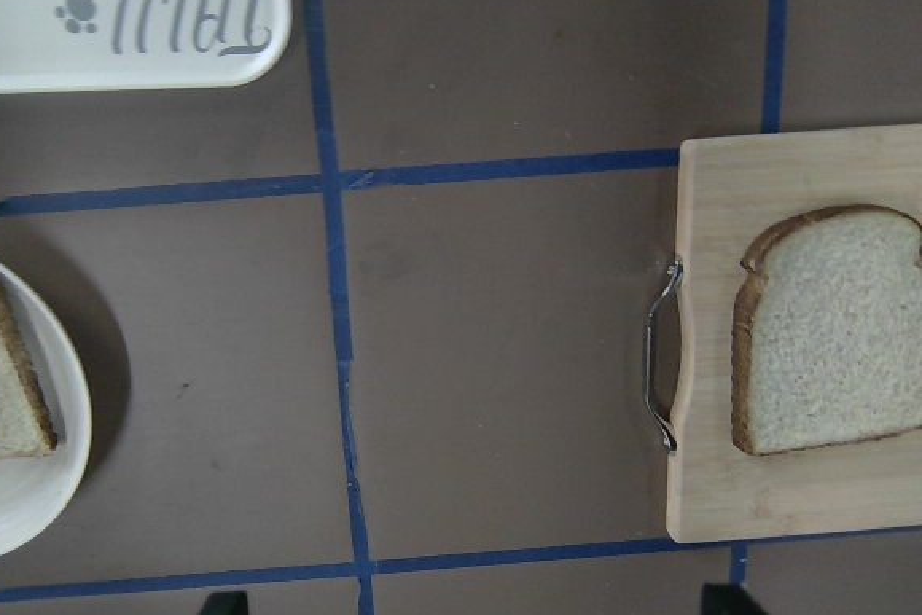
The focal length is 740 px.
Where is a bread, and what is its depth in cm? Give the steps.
Location: (828, 305)
Opposite edges: (826, 209), (826, 445)
Apparent size = 445 - 209 = 236 px
Real size: about 13.3 cm
Distance = focal length * real size / apparent size = 740 * 13.3 / 236 = 41.7 cm
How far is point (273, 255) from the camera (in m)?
0.407
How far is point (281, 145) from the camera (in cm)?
39.0
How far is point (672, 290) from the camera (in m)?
0.414
